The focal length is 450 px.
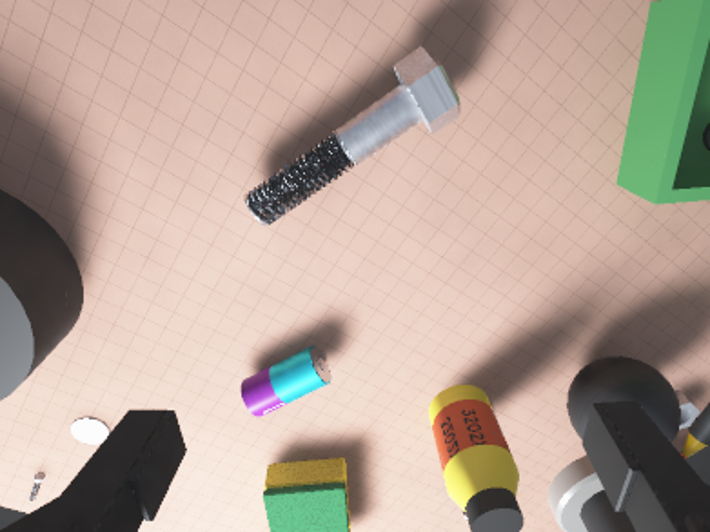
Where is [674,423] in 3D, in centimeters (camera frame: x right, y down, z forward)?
(19.1, 9.5, 25.1)

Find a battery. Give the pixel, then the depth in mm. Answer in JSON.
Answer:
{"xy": [285, 382], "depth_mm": 274}

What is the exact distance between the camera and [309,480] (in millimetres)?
318

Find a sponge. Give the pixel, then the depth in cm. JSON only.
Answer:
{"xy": [307, 512], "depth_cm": 32.0}

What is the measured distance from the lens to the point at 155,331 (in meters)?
0.284

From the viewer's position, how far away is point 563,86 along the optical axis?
22.8 centimetres

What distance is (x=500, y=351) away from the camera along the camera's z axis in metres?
0.299

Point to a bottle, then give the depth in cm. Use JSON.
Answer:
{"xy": [476, 462], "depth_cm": 25.3}

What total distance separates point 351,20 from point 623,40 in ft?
0.442

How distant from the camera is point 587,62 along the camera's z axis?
0.733ft

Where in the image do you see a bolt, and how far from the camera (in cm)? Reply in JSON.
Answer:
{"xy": [362, 135], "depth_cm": 21.2}

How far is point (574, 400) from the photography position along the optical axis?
11.00 inches

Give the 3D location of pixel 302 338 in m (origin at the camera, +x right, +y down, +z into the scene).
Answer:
(-0.032, 0.047, 0.290)

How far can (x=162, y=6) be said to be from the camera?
212 mm

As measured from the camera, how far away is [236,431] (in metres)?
0.321

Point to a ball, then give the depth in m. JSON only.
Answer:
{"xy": [623, 385], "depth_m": 0.258}
